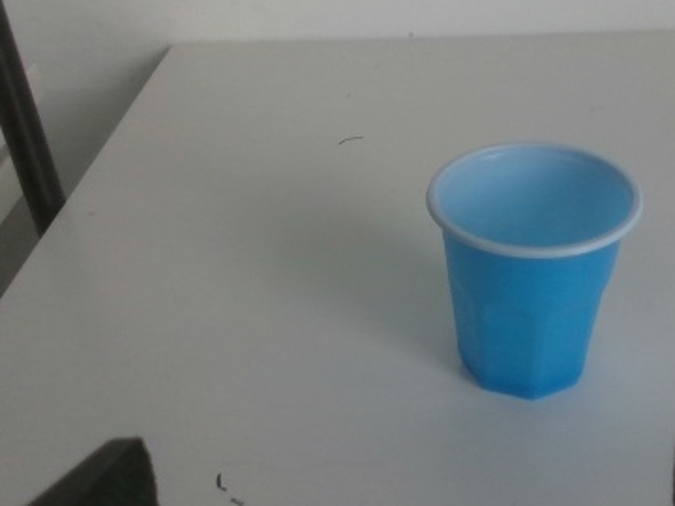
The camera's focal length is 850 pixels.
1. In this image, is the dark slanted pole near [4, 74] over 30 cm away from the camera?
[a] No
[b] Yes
b
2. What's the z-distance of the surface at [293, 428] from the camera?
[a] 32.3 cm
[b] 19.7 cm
a
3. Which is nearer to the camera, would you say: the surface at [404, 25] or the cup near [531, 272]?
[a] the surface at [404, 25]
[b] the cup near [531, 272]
b
